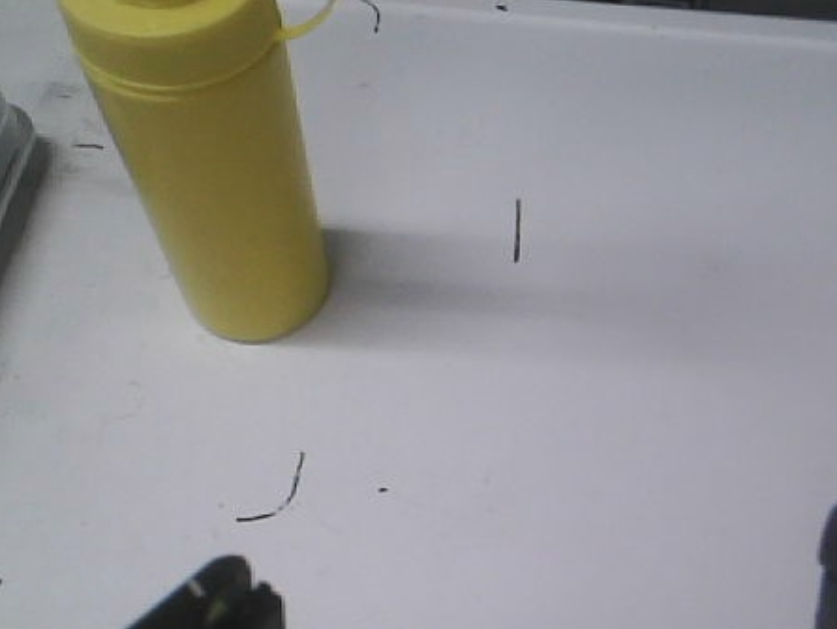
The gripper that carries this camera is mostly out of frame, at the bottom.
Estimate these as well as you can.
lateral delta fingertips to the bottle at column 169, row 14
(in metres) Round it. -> left by 0.10
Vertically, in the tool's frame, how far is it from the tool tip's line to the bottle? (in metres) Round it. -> up by 0.07
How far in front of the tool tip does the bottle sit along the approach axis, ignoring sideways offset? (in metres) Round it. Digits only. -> 0.18
